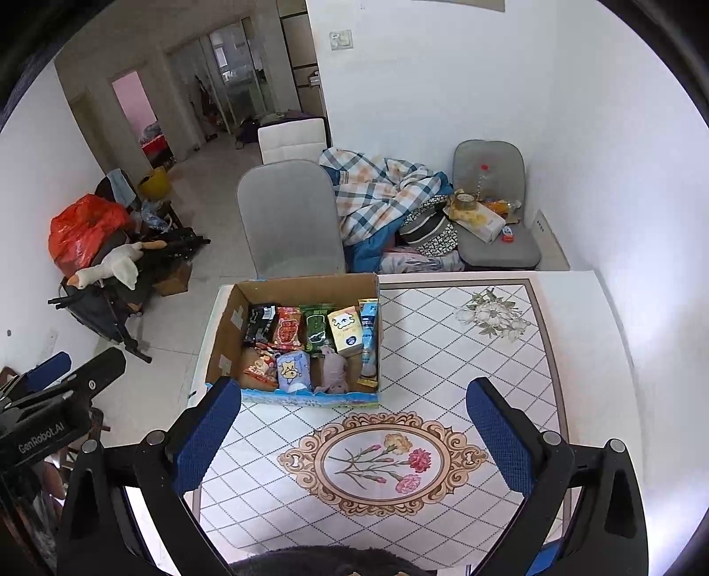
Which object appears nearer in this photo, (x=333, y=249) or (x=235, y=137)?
(x=333, y=249)

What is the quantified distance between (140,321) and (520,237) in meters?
2.57

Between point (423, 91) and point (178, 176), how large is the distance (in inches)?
148.51

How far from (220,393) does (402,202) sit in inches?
43.22

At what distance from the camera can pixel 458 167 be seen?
1110mm

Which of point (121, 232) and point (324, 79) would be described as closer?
point (324, 79)

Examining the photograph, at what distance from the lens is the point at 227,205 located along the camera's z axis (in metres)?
2.35

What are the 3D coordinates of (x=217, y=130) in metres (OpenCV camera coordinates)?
(-2.448, -3.125, 3.842)

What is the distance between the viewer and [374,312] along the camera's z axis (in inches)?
20.75

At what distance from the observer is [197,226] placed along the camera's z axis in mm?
2244

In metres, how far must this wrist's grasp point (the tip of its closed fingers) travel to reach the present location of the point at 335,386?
0.39

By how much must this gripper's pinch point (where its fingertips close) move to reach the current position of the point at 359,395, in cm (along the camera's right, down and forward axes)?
(1.2, 11.6, 29.4)

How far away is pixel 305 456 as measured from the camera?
18.67 inches

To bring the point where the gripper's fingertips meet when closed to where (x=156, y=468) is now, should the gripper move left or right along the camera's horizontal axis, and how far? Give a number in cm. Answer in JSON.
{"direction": "left", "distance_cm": 5.8}

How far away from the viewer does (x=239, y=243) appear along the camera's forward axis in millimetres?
1991

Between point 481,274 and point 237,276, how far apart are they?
1601 millimetres

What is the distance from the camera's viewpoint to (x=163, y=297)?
179.1cm

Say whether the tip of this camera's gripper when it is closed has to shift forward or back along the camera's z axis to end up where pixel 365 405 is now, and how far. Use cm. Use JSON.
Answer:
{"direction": "forward", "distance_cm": 37.4}

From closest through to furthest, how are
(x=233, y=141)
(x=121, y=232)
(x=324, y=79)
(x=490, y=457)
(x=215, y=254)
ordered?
1. (x=490, y=457)
2. (x=324, y=79)
3. (x=121, y=232)
4. (x=215, y=254)
5. (x=233, y=141)

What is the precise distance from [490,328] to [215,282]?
1782 millimetres

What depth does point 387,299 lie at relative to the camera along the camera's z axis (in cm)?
65.4

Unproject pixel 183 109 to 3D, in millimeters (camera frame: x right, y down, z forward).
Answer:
(-2741, -3121, 2998)

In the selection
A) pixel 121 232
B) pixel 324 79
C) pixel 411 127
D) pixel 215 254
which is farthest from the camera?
pixel 215 254

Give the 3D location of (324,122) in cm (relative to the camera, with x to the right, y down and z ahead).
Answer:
(-14.0, -91.6, 118.9)

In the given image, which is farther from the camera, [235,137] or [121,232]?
[235,137]

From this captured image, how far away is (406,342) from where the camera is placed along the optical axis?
1.923 feet

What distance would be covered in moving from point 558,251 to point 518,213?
1.204ft
